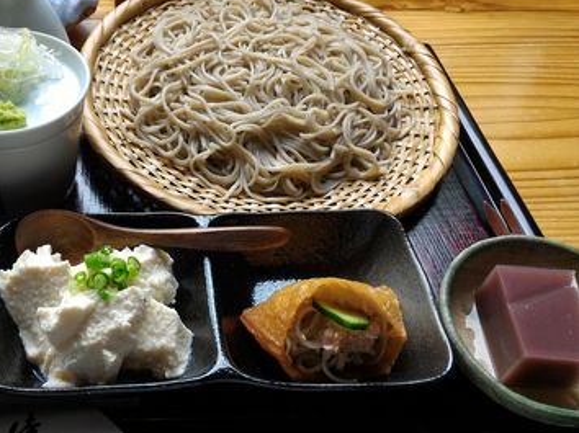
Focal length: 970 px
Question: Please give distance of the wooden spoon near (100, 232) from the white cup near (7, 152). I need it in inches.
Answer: Looks like 2.3 in.

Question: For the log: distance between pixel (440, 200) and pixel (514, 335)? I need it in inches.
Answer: The distance is about 4.8 in.

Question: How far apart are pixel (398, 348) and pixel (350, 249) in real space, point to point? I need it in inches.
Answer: 2.6 in

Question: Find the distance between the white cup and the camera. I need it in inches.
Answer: Estimated at 18.1 in.

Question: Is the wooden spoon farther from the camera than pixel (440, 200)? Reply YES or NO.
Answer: NO

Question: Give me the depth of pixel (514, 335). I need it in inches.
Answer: That's 16.6 in.

